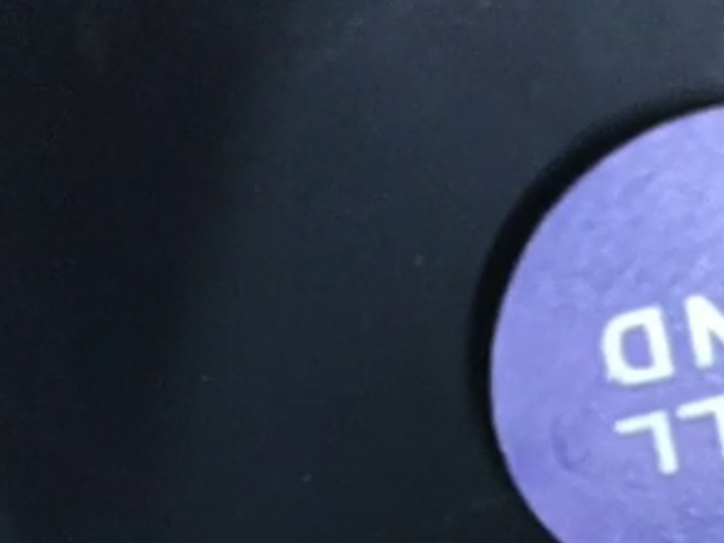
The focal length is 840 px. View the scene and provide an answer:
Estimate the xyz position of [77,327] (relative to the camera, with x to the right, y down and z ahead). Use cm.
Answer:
(-2.8, 0.5, 8.0)

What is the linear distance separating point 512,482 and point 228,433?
2.7cm

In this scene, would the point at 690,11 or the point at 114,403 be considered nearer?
the point at 690,11

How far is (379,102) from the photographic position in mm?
68

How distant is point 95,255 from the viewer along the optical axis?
0.253ft

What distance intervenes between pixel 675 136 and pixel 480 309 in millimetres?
22

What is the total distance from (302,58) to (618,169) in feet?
0.089

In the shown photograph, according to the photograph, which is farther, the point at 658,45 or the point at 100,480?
the point at 100,480

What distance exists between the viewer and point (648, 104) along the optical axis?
0.063 metres

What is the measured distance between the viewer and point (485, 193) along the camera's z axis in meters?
0.068

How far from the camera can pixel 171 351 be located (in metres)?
0.078

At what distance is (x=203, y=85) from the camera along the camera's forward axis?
0.071 meters

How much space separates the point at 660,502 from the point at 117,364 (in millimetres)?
53

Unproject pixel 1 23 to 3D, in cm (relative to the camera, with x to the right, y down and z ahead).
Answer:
(-3.4, -2.3, 7.3)

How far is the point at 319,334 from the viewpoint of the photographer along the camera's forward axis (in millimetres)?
75

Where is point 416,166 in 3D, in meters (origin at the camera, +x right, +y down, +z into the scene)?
(0.004, -0.009, 0.069)

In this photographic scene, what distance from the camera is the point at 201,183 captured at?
0.073m

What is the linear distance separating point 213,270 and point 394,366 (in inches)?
0.72

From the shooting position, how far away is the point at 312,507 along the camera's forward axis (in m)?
0.080

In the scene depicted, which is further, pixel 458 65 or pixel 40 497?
pixel 40 497
